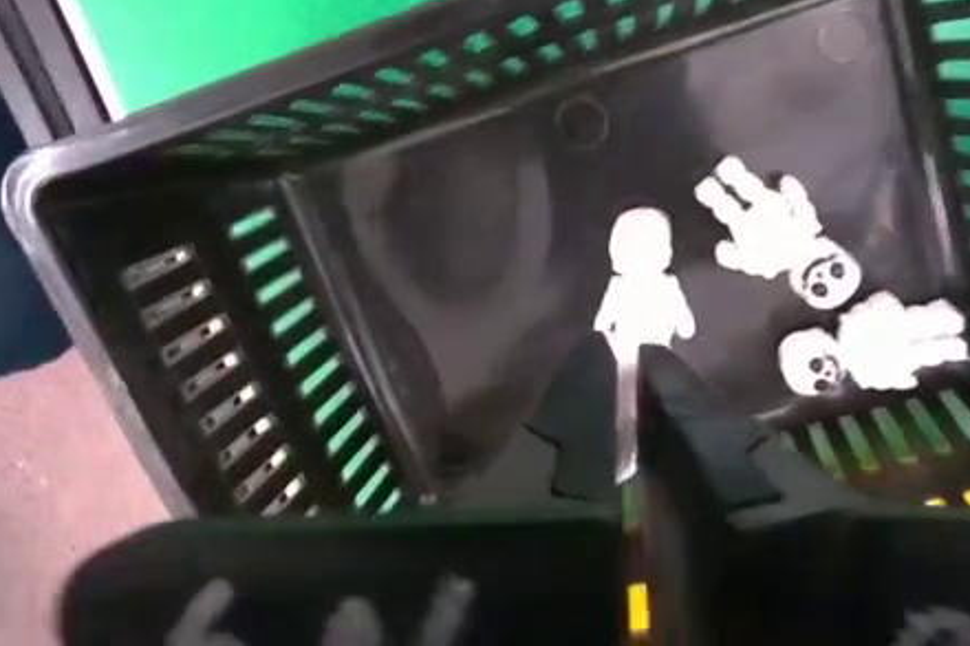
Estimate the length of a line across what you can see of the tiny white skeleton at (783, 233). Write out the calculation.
Physical size ≈ 3.4 cm
Opposite edges: (695, 194), (856, 265)
Apparent size = √((856 − 695)² + (265 − 194)²) = 176 px
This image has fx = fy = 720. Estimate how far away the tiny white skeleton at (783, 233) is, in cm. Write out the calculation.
Depth = focal length × physical size / apparent size = 720 × 3.4 / 176 = 13.9 cm
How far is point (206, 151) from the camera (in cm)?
10.8
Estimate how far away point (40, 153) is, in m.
0.096
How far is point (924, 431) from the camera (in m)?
0.136
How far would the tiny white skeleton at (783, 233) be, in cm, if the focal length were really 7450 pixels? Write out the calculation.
Depth = focal length × physical size / apparent size = 7450 × 3.4 / 176 = 143.9 cm
